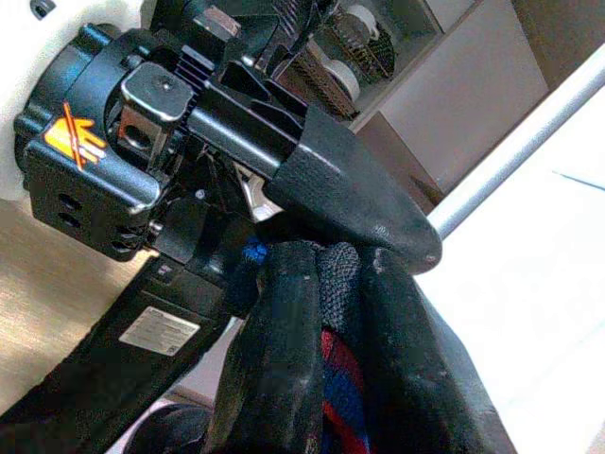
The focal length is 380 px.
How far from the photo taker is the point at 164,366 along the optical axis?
44.0 centimetres

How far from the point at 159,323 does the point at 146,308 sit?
2.8 centimetres

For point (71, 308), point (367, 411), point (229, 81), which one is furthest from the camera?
point (71, 308)

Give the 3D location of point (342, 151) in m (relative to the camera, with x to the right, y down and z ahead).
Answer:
(0.010, -0.017, 0.095)

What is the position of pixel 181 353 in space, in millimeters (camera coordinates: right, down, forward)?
(-139, 149, 435)

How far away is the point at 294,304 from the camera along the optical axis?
0.07 meters

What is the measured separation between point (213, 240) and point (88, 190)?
1.83 inches

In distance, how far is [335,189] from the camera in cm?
9.0

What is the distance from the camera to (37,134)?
0.259 feet

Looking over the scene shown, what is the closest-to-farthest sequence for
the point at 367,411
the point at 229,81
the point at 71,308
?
the point at 367,411, the point at 229,81, the point at 71,308

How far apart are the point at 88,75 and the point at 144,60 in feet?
0.04

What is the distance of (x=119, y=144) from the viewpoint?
0.276 ft

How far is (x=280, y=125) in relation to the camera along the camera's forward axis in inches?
3.47

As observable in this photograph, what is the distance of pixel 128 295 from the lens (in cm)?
35.3

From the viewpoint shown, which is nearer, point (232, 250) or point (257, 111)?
point (257, 111)

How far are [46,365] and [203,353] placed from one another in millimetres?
157

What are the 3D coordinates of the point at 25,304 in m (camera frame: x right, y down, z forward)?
(-0.224, 0.066, 0.309)

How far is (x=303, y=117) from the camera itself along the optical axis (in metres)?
0.10

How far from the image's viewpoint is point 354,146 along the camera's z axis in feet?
0.33

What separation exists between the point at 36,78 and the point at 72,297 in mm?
299

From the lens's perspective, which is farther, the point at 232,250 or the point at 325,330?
the point at 232,250

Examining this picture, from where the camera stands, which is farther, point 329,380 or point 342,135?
point 342,135

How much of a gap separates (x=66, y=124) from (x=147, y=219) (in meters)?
0.03
